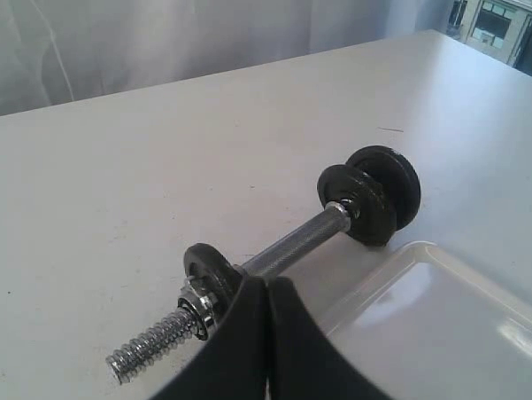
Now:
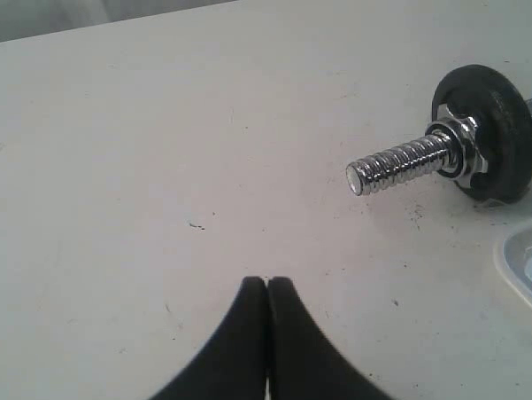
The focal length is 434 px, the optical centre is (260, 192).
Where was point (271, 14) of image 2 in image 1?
[39, 130]
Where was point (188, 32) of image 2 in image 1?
out of view
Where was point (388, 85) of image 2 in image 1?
[155, 221]
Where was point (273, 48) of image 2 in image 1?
[42, 177]
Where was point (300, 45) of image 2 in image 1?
[71, 172]
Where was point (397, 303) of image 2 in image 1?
out of view
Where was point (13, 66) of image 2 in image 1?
out of view
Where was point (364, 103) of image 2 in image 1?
[133, 245]
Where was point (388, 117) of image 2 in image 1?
[155, 261]
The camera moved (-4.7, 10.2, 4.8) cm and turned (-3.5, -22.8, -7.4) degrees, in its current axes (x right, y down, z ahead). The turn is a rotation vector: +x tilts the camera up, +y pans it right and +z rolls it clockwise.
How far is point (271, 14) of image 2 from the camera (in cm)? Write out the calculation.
Match in image 1: (39, 130)
Lens distortion: small
Without the rotation = (39, 130) rotated by (3.5, 22.8, 7.4) degrees = (237, 95)
Shift in y = 95 - 14 = 81 px
Pixels from centre = 95 - 192 = -97 px
Depth = (focal length * move down - pixels from centre * move ahead) / shift = (434 * 10.2 - (-97) * 4.8) / 81 = (4426.8 - (-465.6)) / 81 = 4892.4 / 81 = 60.4 cm
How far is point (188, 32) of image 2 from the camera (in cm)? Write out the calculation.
Match in image 1: out of view, so can't triangulate
Depth ~ 58.3 cm
